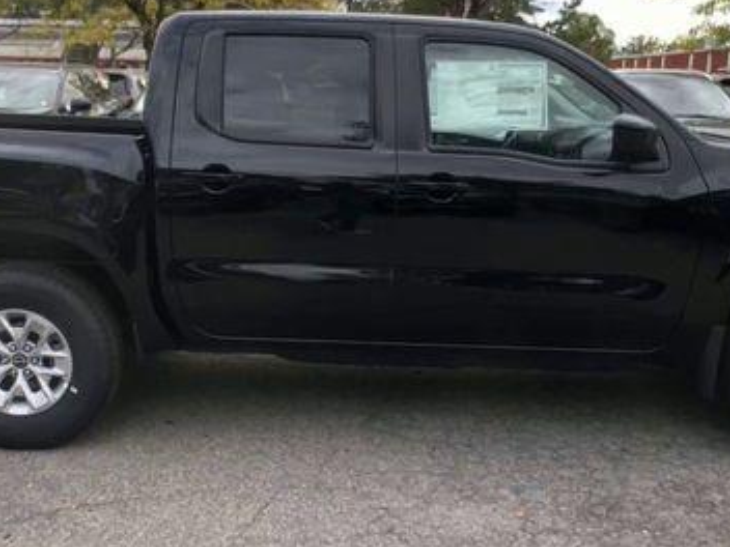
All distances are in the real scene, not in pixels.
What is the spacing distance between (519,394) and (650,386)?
2.37 feet

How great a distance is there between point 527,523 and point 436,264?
1.11 m

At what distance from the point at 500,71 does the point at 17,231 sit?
82.9 inches

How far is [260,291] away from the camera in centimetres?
440

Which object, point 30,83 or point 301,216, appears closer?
point 301,216

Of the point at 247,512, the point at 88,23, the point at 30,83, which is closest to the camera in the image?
the point at 247,512

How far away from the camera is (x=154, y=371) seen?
565cm

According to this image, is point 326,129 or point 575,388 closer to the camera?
point 326,129

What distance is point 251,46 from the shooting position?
4427mm

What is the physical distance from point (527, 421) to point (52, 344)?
2135mm

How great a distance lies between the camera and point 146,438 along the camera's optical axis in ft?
15.3

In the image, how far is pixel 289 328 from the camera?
4.47 m

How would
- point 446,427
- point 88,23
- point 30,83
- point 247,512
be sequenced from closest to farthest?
point 247,512 → point 446,427 → point 30,83 → point 88,23

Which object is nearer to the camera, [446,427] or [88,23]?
[446,427]

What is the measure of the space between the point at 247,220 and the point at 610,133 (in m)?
1.54

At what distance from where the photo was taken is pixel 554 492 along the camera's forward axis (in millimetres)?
4082

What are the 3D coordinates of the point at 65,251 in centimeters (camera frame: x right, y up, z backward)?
(-127, 9, -453)

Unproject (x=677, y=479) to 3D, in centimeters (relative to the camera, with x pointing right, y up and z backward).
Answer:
(127, -84, -420)

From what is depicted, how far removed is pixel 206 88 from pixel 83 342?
1176mm

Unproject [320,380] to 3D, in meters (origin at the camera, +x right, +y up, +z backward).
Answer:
(-0.23, -0.55, -5.44)

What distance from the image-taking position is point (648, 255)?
4240 millimetres

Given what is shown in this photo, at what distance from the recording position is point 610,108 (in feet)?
14.1

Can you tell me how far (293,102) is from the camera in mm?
4385
